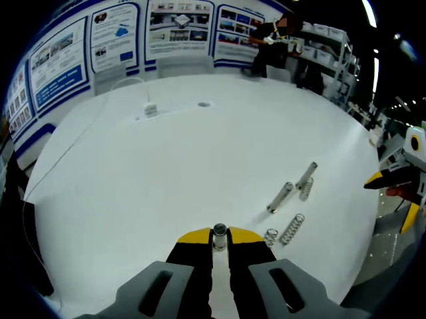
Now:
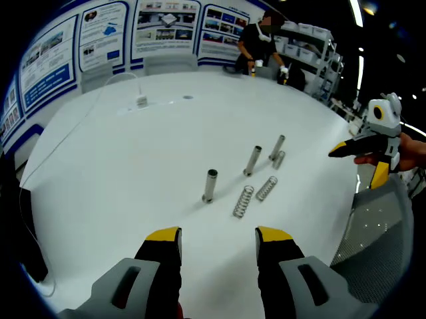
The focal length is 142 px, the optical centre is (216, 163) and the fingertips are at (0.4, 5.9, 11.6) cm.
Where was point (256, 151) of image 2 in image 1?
[286, 190]
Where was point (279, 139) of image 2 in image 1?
[310, 166]
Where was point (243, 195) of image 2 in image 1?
[265, 238]
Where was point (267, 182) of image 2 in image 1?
[293, 221]
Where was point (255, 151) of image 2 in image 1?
[284, 190]
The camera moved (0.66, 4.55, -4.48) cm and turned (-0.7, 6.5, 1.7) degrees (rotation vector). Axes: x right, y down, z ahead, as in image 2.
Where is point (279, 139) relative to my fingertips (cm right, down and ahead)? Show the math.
In image 1: (310, 166)
Lens distortion: too large to triangulate
Estimated depth: about 24.7 cm
Right of the camera: about 12.1 cm
Down from the camera: about -4.5 cm
From the fingertips = (right, down, depth) - fingertips = (12.1, -4.5, 24.7) - (0.4, 5.9, 11.6) = (11.7, -10.4, 13.1) cm
If I closed now, would that point be between the fingertips? no
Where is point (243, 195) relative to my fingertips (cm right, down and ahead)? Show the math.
In image 1: (265, 238)
Lens distortion: too large to triangulate
Estimated depth: about 20.8 cm
Right of the camera: about 4.1 cm
Down from the camera: about 4.9 cm
From the fingertips = (right, down, depth) - fingertips = (4.1, 4.9, 20.8) - (0.4, 5.9, 11.6) = (3.7, -1.0, 9.2) cm
If I closed now, would that point be between the fingertips? no
